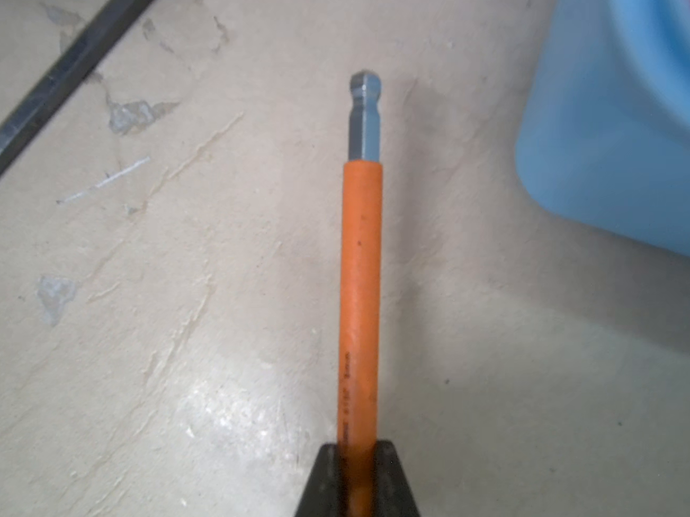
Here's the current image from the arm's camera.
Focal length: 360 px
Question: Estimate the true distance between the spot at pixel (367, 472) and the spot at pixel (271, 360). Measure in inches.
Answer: Straight line: 2.0 in.

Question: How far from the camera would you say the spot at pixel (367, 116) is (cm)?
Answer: It's about 9.6 cm away.

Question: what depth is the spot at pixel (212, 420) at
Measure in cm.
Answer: That's 12.4 cm.

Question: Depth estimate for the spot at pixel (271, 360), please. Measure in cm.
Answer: Depth: 12.3 cm.

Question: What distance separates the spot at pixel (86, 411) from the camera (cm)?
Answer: Close to 13.1 cm.

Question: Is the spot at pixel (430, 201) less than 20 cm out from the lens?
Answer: yes

